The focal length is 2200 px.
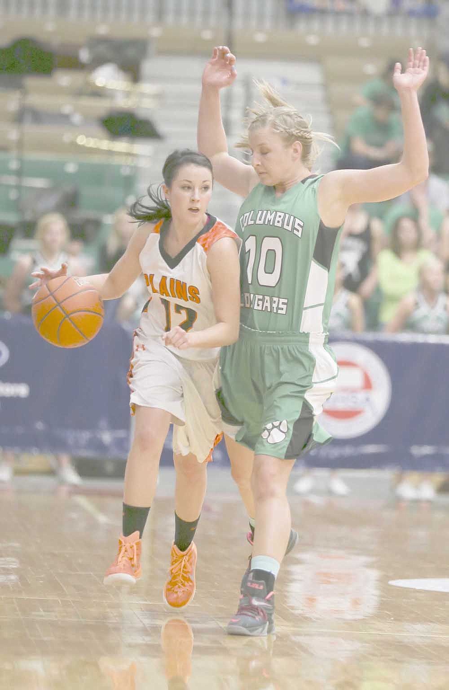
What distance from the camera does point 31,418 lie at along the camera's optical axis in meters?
17.4

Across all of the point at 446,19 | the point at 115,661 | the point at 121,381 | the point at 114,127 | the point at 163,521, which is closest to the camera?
the point at 115,661

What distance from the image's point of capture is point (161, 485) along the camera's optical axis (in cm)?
1835

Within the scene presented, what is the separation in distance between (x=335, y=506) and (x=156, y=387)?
8370 millimetres

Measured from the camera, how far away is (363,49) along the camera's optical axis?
107 ft

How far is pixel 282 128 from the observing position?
825cm

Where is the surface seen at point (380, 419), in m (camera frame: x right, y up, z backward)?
(1.26, -0.61, -17.83)

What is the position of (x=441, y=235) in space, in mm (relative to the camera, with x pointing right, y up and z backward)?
(2085, 1052, -21176)

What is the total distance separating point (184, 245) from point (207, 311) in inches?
10.8

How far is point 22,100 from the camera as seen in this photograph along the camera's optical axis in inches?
998

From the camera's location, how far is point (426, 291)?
18583 mm

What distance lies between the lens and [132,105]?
2773cm

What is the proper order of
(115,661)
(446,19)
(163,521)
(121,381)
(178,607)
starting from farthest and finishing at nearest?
(446,19) > (121,381) > (163,521) > (178,607) > (115,661)

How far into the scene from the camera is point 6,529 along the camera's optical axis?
12670 millimetres

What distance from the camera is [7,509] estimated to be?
14.5 metres

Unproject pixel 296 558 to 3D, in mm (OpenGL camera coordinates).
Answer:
(380, -1126, -11611)

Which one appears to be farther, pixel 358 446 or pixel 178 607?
pixel 358 446

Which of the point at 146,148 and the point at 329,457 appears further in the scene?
the point at 146,148

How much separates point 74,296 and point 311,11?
86.8 feet

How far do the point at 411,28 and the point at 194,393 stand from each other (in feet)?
86.6

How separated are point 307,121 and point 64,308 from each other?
123 centimetres

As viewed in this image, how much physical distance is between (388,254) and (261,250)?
11779 millimetres

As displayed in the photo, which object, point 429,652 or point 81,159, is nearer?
point 429,652
